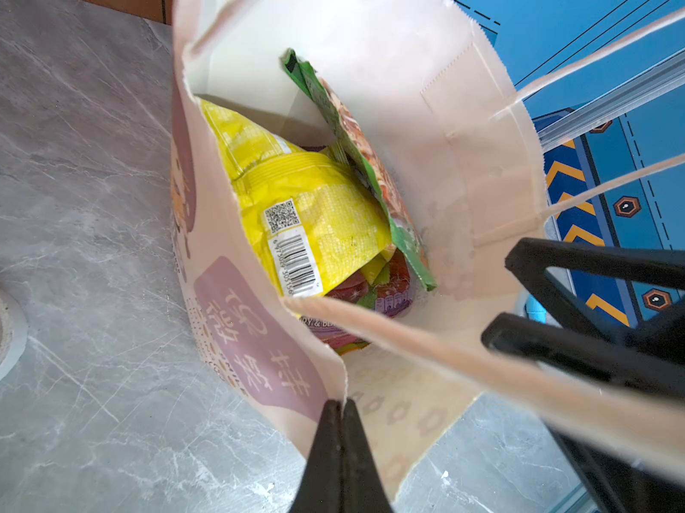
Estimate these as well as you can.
[request] Depth reading at the spot at pixel <320, 67>?
a. 10cm b. 18cm c. 3cm d. 6cm
[reply] b. 18cm
[request] Let me know the depth of the spot at pixel <85, 144>.
a. 29cm b. 15cm
[reply] a. 29cm
[request] Looking at this photo, what's the depth of the spot at pixel <192, 346>?
a. 30cm b. 50cm
[reply] a. 30cm
